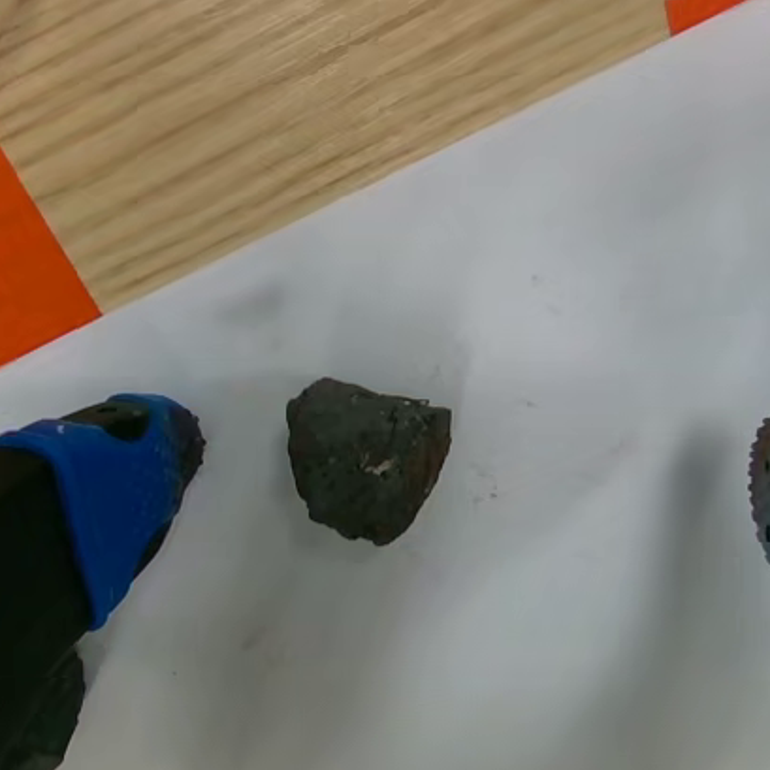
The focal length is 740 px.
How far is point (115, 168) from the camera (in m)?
0.107
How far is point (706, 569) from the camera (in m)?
0.147
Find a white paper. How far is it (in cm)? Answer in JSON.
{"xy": [573, 669], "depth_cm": 15.0}
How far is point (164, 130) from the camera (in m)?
0.106
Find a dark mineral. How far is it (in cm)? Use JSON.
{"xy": [368, 452], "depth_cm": 10.8}
